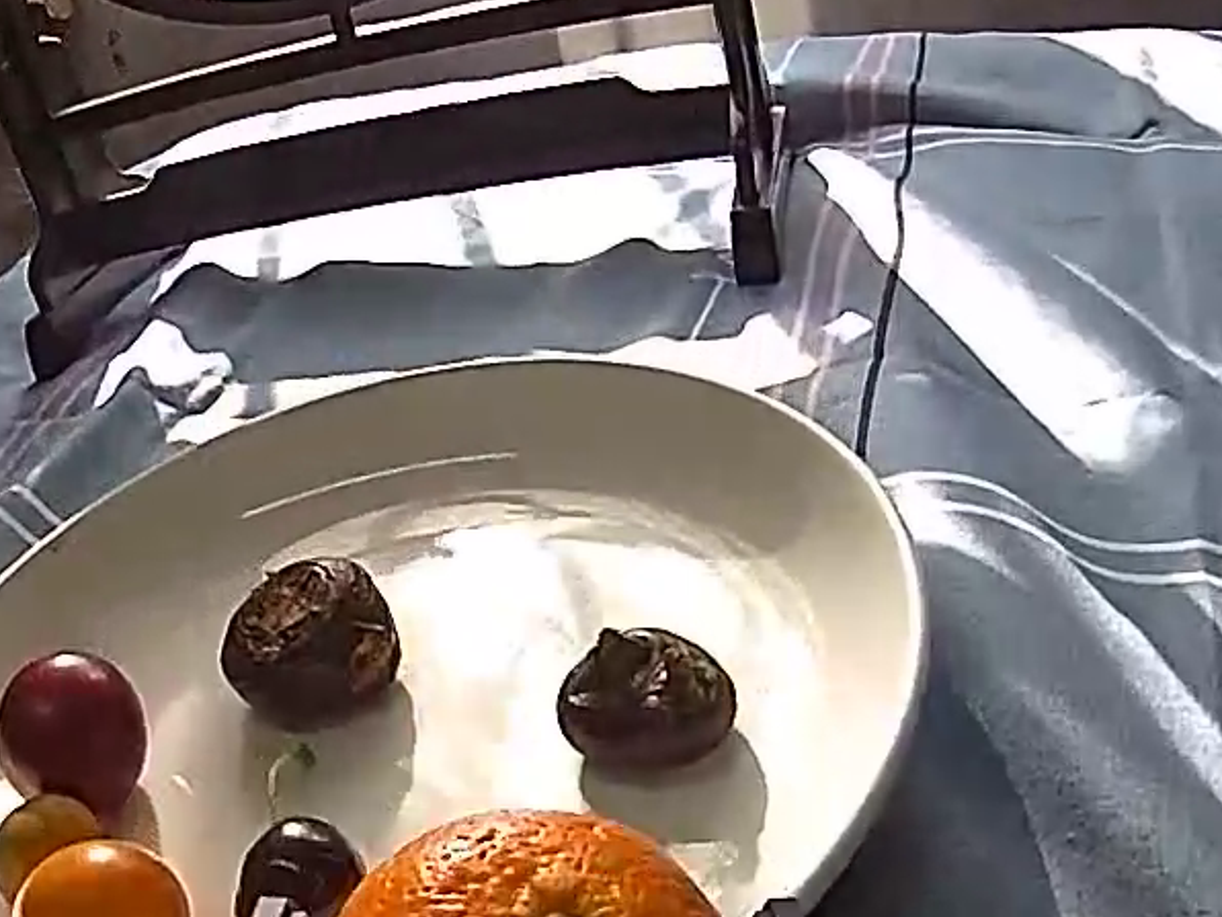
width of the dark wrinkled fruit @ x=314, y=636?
4.2 cm
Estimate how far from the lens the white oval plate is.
34.9 cm
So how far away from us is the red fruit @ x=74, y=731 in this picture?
28.2 cm
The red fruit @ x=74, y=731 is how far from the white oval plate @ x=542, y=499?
14.2 cm
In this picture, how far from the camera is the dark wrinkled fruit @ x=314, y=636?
29.6 cm
